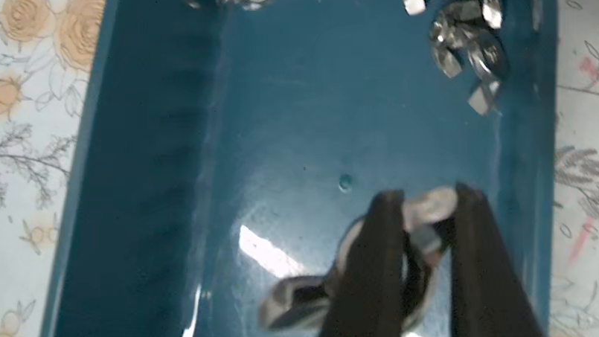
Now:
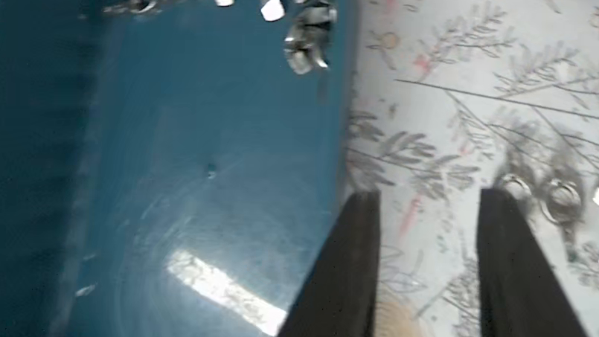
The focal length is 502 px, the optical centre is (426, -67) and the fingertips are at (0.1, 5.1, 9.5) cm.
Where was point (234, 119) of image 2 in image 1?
[374, 126]
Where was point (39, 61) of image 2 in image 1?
[157, 55]
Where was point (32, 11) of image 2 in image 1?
out of view
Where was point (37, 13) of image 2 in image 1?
out of view
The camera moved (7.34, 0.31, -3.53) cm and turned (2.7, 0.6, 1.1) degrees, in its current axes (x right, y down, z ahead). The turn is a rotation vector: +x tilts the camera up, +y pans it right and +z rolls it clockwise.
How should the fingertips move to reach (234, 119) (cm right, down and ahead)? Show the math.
In image 1: (374, 126)
Lens distortion: small
Corrected for the turn = (374, 126) rotated by (-2.7, -0.6, -1.1) degrees = (372, 155)
Disparity in x = 372 − 234 = 138 px
Pixels from centre = 372 − 426 = -54 px
Depth = (focal length × move right − pixels from centre × move ahead) / disparity = (502 × 7.34 − (-54) × (-3.53)) / 138 = (3684.68 − 190.62) / 138 = 3494.06 / 138 = 25.3 cm
Right of the camera ≈ -9.7 cm
Down from the camera ≈ 8.7 cm
Offset = (right, down, depth) − fingertips = (-9.7, 8.7, 25.3) − (0.1, 5.1, 9.5) = (-9.8, 3.6, 15.8) cm
Between the fingers? no
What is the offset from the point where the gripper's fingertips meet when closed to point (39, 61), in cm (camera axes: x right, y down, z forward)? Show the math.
In image 1: (157, 55)
Lens distortion: small
Corrected for the turn = (157, 55) rotated by (-2.7, -0.6, -1.1) degrees = (149, 86)
Disparity in x = 149 − 39 = 110 px
Pixels from centre = 149 − 426 = -277 px
Depth = (focal length × move right − pixels from centre × move ahead) / disparity = (502 × 7.34 − (-277) × (-3.53)) / 110 = (3684.68 − 977.81) / 110 = 2706.87 / 110 = 24.6 cm
Right of the camera ≈ -19.0 cm
Down from the camera ≈ 5.8 cm
Offset = (right, down, depth) − fingertips = (-19.0, 5.8, 24.6) − (0.1, 5.1, 9.5) = (-19.1, 0.7, 15.1) cm
Between the fingers? no
